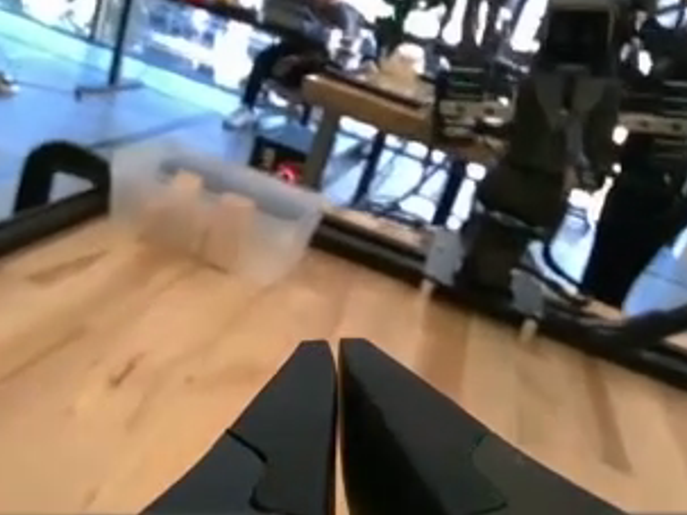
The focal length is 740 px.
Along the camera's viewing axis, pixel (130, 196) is 25.9 inches out.
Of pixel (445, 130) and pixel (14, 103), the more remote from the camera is pixel (14, 103).
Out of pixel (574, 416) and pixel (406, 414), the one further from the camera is pixel (574, 416).
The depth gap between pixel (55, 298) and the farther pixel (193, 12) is 165.3 inches.
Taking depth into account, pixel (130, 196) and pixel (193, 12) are 173.7 inches apart.
